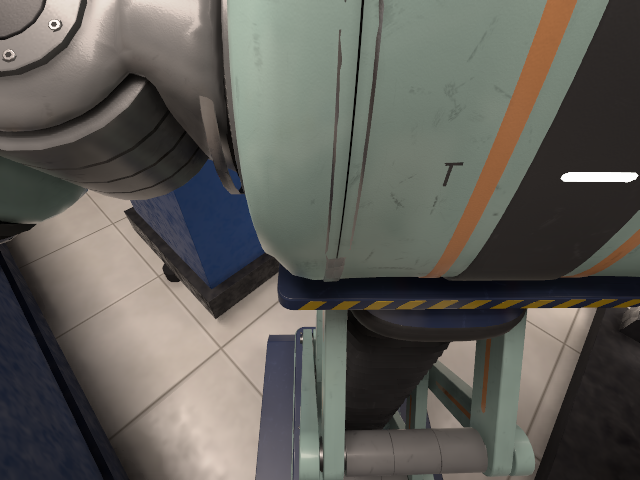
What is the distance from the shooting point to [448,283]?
23.4 cm

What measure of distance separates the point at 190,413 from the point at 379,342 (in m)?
0.998

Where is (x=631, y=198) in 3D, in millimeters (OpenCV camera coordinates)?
(138, -18, 139)

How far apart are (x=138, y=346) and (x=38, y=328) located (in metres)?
0.341

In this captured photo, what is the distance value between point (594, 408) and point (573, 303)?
1229 mm

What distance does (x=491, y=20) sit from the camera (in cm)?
9.5

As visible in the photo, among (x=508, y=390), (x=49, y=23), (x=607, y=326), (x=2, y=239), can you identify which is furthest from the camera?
(x=607, y=326)

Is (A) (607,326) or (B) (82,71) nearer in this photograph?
(B) (82,71)

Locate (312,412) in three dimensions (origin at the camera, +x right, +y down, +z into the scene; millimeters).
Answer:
(-10, 219, 398)

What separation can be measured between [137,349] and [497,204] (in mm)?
1418

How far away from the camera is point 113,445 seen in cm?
101.0

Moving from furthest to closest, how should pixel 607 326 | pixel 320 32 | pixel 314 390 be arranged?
pixel 607 326
pixel 314 390
pixel 320 32

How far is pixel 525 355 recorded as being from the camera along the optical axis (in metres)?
1.264

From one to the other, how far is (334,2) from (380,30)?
0.015m

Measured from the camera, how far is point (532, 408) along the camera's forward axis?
112.9 cm

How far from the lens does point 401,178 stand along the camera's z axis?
0.123 meters

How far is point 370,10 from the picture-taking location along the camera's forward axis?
8.4cm

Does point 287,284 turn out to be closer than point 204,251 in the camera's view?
Yes

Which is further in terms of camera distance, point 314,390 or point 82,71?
point 314,390

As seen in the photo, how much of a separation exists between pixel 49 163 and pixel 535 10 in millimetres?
183

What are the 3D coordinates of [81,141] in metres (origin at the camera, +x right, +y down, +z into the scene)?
(-0.091, -0.037, 0.119)

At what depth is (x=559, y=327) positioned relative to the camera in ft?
4.449

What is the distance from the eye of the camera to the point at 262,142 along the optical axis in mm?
98
